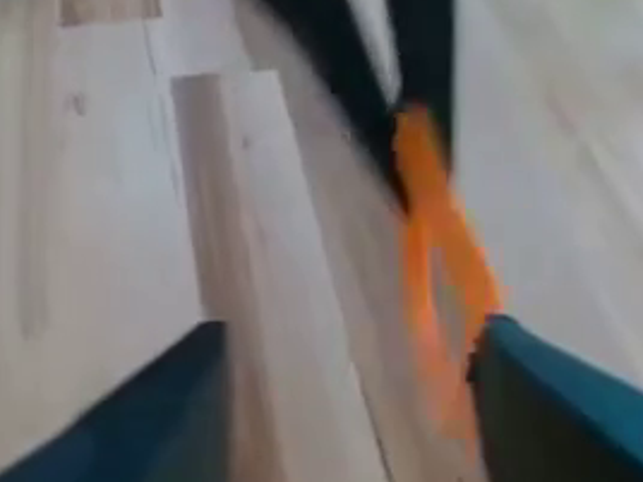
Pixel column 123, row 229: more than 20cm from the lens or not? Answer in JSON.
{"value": true}
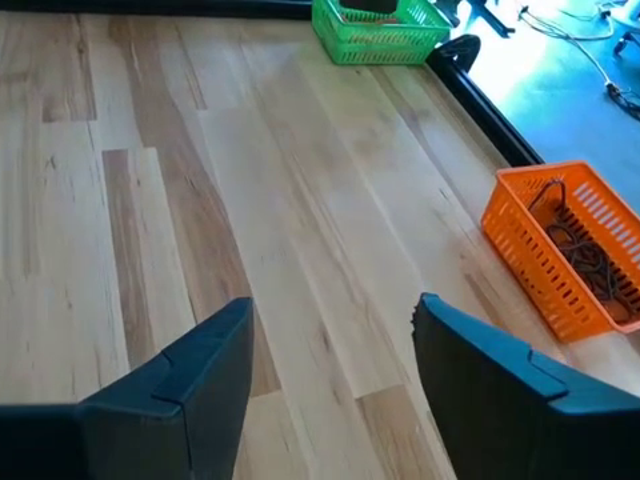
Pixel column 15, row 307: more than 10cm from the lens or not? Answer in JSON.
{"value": true}
